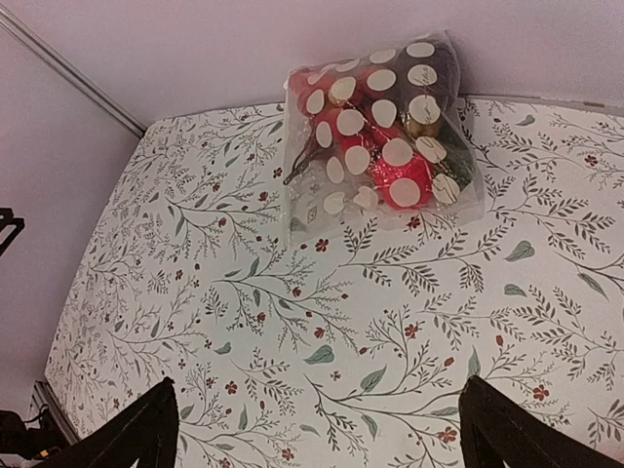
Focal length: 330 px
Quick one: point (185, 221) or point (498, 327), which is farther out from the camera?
point (185, 221)
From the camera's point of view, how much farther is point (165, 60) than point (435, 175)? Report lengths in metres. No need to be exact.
0.23 m
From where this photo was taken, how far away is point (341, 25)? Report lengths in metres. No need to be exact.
0.36 m
